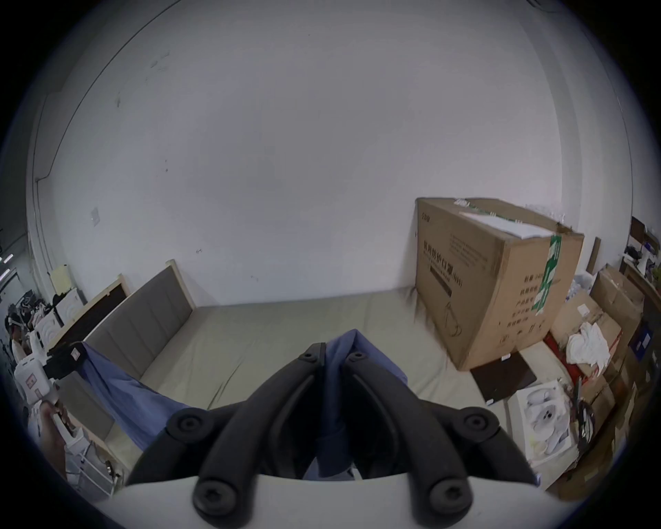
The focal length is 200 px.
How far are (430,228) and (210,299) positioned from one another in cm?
138.6

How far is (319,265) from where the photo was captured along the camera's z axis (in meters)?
1.040

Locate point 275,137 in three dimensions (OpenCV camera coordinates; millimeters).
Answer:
(-254, -592, 760)

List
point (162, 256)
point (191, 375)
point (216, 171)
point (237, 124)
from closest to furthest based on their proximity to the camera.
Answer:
point (191, 375)
point (237, 124)
point (216, 171)
point (162, 256)

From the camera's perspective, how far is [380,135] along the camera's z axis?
0.742 m

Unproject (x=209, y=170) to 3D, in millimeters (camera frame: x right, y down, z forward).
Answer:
(-634, -496, 821)

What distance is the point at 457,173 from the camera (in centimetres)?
78.4

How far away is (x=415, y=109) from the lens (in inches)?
26.12

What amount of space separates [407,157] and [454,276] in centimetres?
57.5

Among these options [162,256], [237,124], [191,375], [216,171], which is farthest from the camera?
[162,256]

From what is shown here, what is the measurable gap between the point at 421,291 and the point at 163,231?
1.629m

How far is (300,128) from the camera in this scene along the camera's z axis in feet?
2.438

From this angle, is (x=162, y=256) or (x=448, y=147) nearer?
(x=448, y=147)

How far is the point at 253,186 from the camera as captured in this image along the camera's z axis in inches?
34.05

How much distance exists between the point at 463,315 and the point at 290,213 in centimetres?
85.8

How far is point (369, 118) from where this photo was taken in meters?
0.709

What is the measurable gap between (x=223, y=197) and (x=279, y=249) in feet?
1.350

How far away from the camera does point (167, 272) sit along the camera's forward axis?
972mm

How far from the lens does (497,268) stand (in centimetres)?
36.9

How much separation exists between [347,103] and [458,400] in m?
1.235

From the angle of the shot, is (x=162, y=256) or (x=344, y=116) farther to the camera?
(x=162, y=256)

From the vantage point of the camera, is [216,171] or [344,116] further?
[216,171]

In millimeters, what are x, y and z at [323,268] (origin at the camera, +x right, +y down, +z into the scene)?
(-36, 17, 1046)
